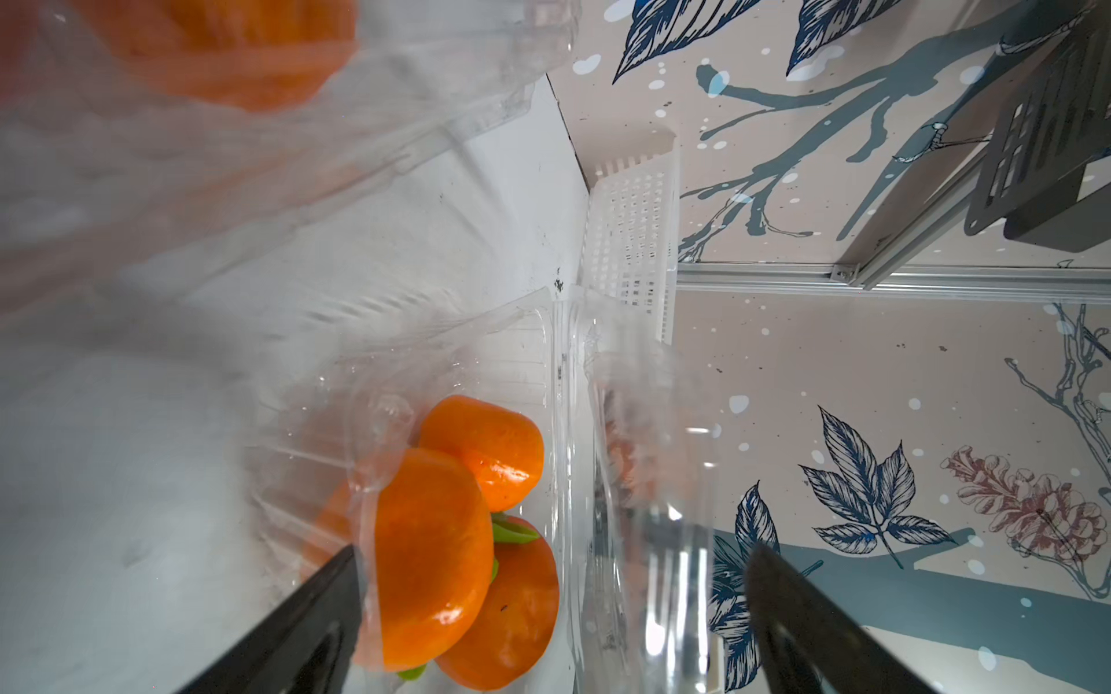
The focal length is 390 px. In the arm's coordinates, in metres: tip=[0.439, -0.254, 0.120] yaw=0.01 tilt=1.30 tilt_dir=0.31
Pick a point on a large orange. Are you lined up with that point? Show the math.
Large orange: pixel (434, 533)
Going straight down, the gripper lands at: (247, 493)
Gap right in the image ≈ 0.017 m
Gap up in the image ≈ -0.014 m
Image right, in the arm's axes = (cos(yaw), sin(yaw)) = (cos(0.01), sin(0.01)) = (1.000, 0.010)
Image up, in the arm's axes = (-sin(yaw), cos(yaw)) = (-0.010, 1.000)
Move = gap right × image right + gap up × image up = 0.017 × (1.000, 0.010) + (-0.014) × (-0.010, 1.000) = (0.017, -0.014) m
Goal = tip + move = (0.439, -0.254) + (0.017, -0.014) = (0.456, -0.268) m
Length of the move = √(0.017² + (-0.014)²) = 0.022 m
Lined up (within 0.02 m)? 0.022 ≥ 0.02, so no
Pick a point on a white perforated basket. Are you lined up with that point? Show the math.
White perforated basket: pixel (631, 239)
Going straight down, the gripper lands at: (247, 493)
Gap right in the image ≈ 0.385 m
Gap up in the image ≈ 0.091 m
Image right, in the arm's axes = (cos(yaw), sin(yaw)) = (cos(0.01), sin(0.01)) = (1.000, 0.010)
Image up, in the arm's axes = (-sin(yaw), cos(yaw)) = (-0.010, 1.000)
Move = gap right × image right + gap up × image up = 0.385 × (1.000, 0.010) + 0.091 × (-0.010, 1.000) = (0.384, 0.095) m
Goal = tip + move = (0.439, -0.254) + (0.384, 0.095) = (0.823, -0.159) m
Length of the move = √(0.384² + 0.095²) = 0.396 m
Lined up (within 0.02 m)? 0.396 ≥ 0.02, so no
